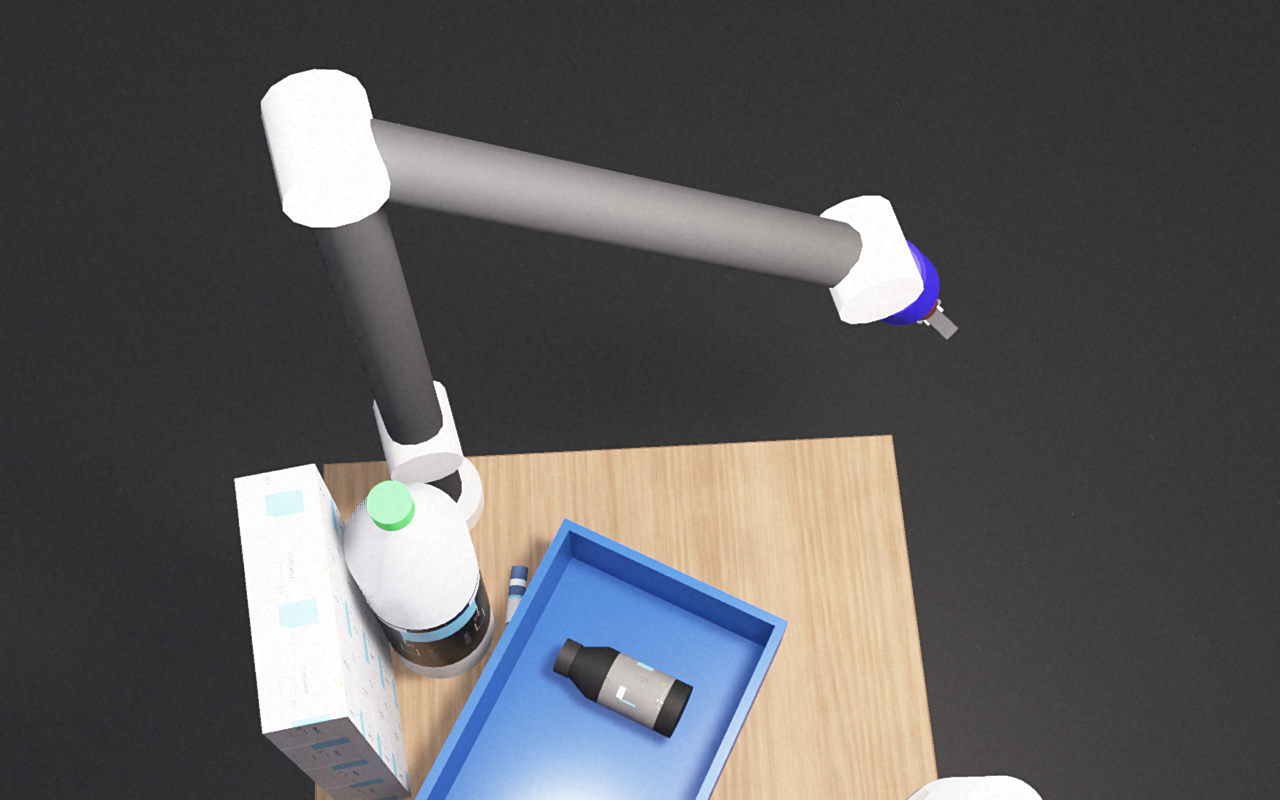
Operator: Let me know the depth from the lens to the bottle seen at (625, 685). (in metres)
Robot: 1.23 m
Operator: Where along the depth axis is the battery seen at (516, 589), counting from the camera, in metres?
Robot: 1.30 m
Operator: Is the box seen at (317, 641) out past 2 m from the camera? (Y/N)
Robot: N
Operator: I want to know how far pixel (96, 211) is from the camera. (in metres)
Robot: 2.19 m
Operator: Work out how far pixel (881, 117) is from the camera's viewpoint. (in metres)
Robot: 2.26 m
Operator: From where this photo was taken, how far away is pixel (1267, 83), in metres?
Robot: 2.29 m
